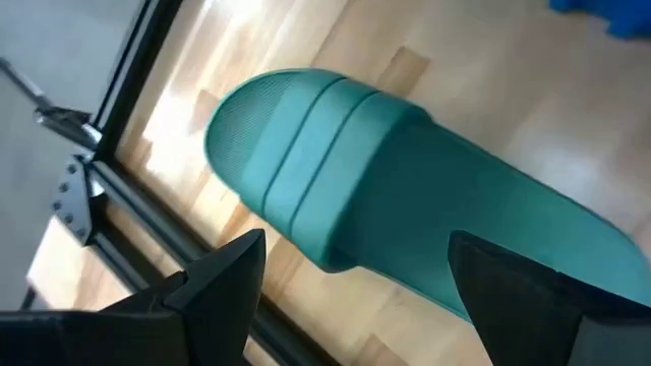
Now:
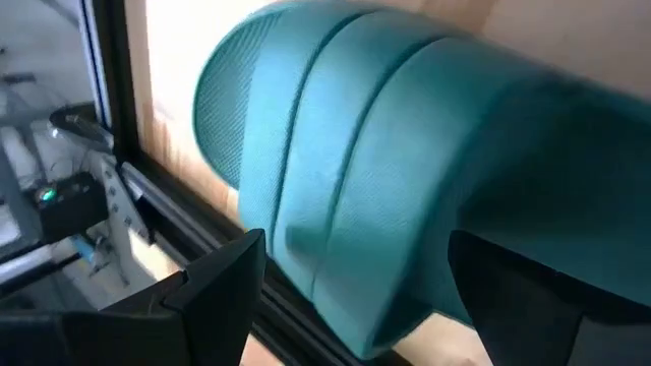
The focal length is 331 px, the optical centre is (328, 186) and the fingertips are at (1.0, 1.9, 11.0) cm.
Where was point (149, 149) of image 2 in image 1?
[123, 157]
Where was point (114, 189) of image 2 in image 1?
[68, 185]
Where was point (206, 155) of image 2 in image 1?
[210, 155]
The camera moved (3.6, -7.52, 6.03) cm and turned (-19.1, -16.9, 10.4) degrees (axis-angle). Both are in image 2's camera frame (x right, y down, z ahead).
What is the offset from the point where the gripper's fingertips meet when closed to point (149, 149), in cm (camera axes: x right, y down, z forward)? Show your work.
In image 1: (123, 157)
Lens distortion: small
Without the rotation = (123, 157) rotated by (19.1, 16.9, -10.4) degrees = (220, 78)
Parallax in x = 220 − 149 = 71 px
Pixels from centre = 220 − 328 = -108 px
Depth = (focal length × move right − pixels from centre × move ahead) ÷ parallax = (331 × 3.6 − (-108) × 6.03) ÷ 71 = (1191.6 − (-651.24)) ÷ 71 = 1842.84 ÷ 71 = 26.0 cm
Right of the camera ≈ -14.3 cm
Down from the camera ≈ -2.9 cm
Offset = (right, down, depth) − fingertips = (-14.3, -2.9, 26.0) − (1.0, 1.9, 11.0) = (-15.3, -4.8, 15.0) cm
Between the fingers? no
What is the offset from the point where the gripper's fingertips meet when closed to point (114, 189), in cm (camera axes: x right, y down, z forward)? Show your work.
In image 1: (68, 185)
Lens distortion: small
Without the rotation = (68, 185) rotated by (19.1, 16.9, -10.4) degrees = (188, 114)
Parallax in y = 114 − 189 = -75 px
Pixels from centre = 114 − 186 = -72 px
Depth = (focal length × move down − pixels from centre × move ahead) ÷ parallax = (331 × (-7.52) − (-72) × 6.03) ÷ (-75) = (-2489.12 − (-434.16)) ÷ (-75) = -2054.96 ÷ (-75) = 27.4 cm
Right of the camera ≈ -17.9 cm
Down from the camera ≈ 0.3 cm
Offset = (right, down, depth) − fingertips = (-17.9, 0.3, 27.4) − (1.0, 1.9, 11.0) = (-18.9, -1.6, 16.4) cm
Between the fingers? no
